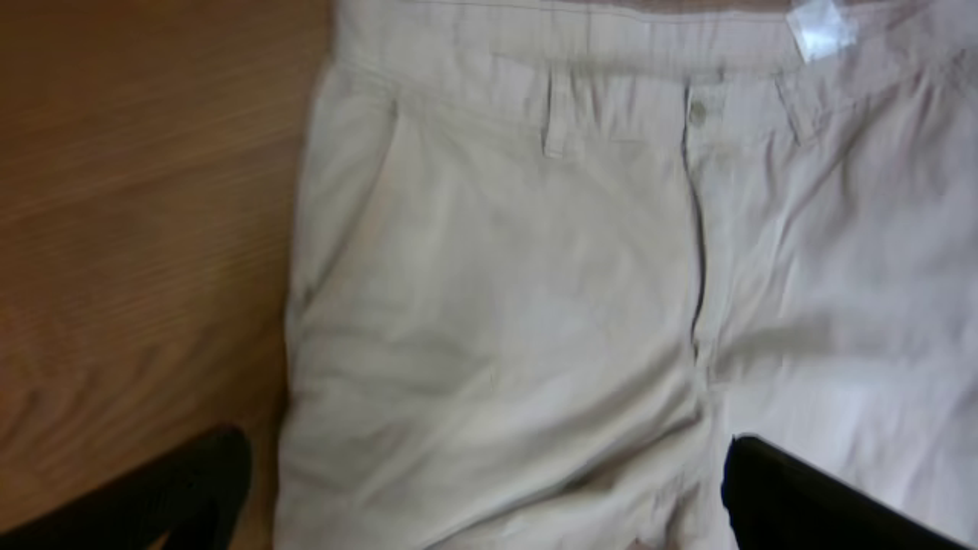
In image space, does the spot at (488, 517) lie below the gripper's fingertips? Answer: Yes.
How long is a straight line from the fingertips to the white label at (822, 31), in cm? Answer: About 42.1 cm from the white label at (822, 31).
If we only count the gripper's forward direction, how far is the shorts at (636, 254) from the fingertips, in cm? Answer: Roughly 24.1 cm.
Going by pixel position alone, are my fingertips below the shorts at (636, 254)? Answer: Yes.
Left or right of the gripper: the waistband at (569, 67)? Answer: Going by the photo, right.
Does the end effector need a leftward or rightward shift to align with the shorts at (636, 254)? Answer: Right for the shorts at (636, 254).
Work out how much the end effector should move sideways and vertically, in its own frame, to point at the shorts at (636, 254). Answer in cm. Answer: Go 9.9 cm right and 6.3 cm down.
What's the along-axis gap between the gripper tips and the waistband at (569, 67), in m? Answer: Around 0.280 m to go.
